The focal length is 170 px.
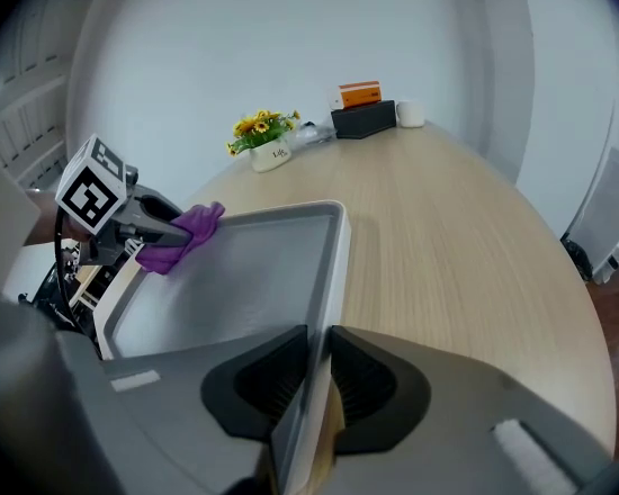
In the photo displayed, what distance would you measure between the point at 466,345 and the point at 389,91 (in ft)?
2.65

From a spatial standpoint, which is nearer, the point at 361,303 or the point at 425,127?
the point at 361,303

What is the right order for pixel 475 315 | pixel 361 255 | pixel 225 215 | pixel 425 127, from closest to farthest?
pixel 475 315
pixel 361 255
pixel 225 215
pixel 425 127

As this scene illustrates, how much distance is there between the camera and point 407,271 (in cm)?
14.0

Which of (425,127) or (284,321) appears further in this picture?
(425,127)

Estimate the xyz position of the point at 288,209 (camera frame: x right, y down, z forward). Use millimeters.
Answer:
(-26, -46, 205)

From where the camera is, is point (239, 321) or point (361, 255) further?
point (361, 255)

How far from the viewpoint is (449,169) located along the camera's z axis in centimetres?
22.4

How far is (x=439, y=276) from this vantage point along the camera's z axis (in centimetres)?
12.4

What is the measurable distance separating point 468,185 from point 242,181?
56.0cm

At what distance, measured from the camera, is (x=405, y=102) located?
0.39m

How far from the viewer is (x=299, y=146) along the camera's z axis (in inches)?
22.85

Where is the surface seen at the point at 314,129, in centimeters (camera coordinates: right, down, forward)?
(1.3, -43.7, 55.4)

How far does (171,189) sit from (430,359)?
1775mm

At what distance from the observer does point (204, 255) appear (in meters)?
0.21

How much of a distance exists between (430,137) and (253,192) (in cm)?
49.3

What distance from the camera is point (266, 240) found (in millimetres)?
191

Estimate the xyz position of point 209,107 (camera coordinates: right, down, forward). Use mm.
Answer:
(-543, -734, 681)

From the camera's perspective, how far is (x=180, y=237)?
0.743 ft

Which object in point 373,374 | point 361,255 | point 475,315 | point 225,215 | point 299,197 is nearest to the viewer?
point 373,374

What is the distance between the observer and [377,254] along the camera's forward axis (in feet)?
0.54

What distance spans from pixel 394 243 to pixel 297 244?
10.1 centimetres

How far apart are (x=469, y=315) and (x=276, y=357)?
0.14 m
